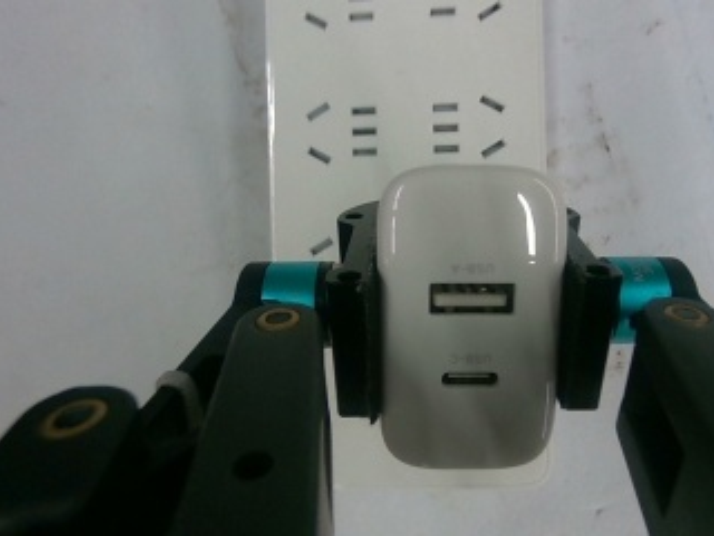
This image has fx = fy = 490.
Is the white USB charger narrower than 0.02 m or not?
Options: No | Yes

No

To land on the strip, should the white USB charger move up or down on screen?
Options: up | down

up

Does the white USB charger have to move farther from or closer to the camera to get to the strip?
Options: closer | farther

farther

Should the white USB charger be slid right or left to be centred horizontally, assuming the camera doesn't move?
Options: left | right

left

